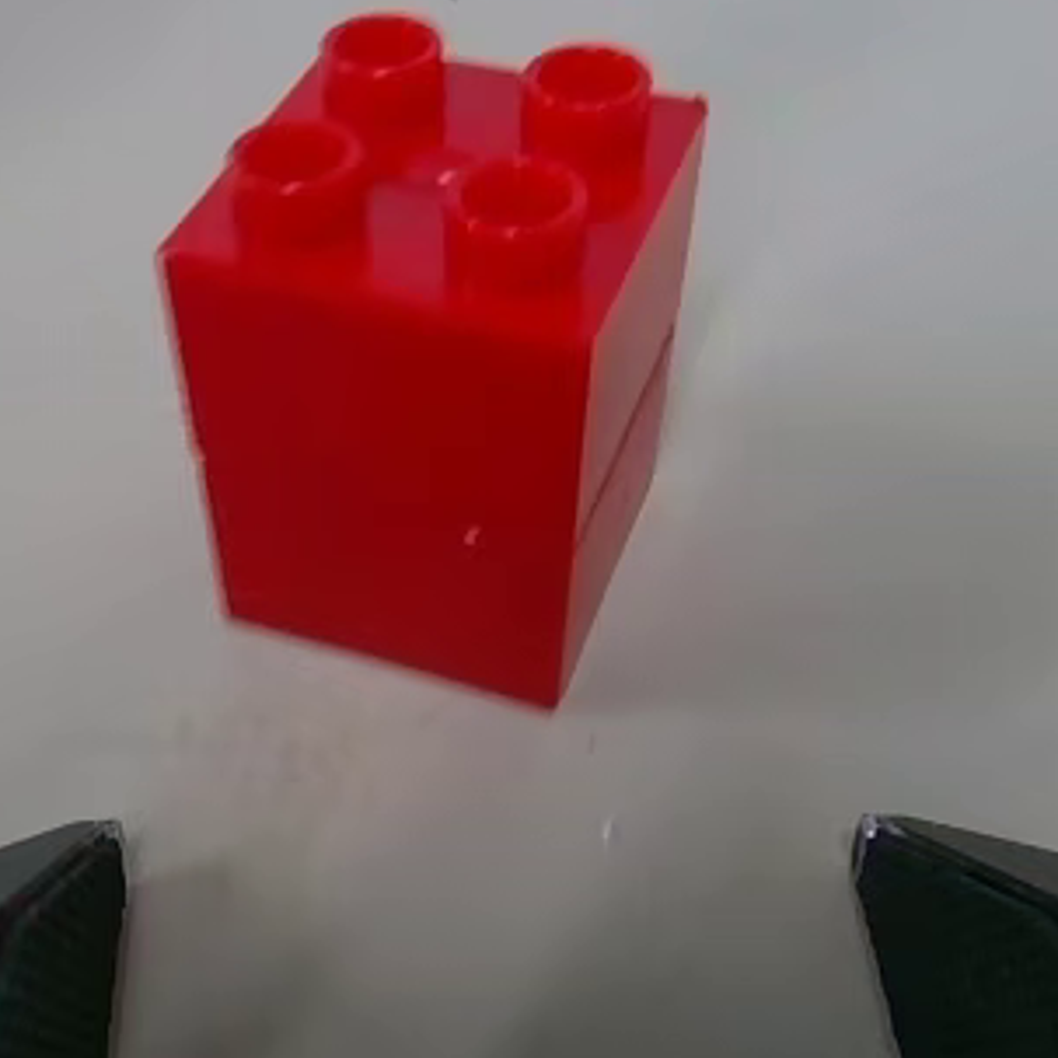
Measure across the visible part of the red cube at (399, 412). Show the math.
Actual span ≈ 4.7 cm
Edges: (362, 655), (454, 61)
Span in pixels = √((454 − 362)² + (655 − 61)²) = 601 px
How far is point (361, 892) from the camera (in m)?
0.106
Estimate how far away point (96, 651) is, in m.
0.121
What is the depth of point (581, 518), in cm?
10.0
